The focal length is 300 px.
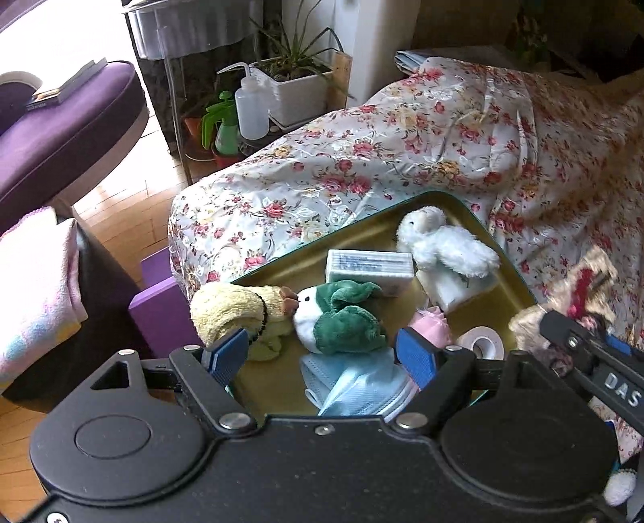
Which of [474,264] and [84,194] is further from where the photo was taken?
[84,194]

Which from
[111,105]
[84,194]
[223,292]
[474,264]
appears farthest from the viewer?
[84,194]

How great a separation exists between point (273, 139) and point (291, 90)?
0.398 feet

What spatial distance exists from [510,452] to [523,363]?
47 millimetres

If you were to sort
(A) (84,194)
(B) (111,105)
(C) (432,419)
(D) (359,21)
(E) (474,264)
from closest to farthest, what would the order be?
(C) (432,419)
(E) (474,264)
(D) (359,21)
(B) (111,105)
(A) (84,194)

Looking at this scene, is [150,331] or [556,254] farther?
[150,331]

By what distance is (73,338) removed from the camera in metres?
0.302

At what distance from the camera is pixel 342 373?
226 millimetres

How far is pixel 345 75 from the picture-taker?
44.9 centimetres

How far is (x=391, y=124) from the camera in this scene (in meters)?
0.344

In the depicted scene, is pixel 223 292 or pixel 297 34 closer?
pixel 223 292

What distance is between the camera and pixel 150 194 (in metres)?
0.794

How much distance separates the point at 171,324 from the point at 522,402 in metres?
0.515

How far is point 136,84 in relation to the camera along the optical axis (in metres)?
0.527

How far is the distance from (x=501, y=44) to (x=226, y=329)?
2.395ft

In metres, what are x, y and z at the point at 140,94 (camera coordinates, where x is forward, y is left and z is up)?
(0.560, 0.463, 0.422)

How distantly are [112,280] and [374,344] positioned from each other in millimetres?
469

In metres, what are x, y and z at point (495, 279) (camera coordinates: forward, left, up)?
(0.269, -0.171, -0.016)

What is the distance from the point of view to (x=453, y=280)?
0.862 ft

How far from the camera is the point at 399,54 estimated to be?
365 mm

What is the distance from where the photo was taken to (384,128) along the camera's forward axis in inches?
13.77

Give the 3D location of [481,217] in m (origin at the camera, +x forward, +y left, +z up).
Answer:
(0.324, -0.188, 0.055)

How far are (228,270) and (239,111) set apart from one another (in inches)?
14.08
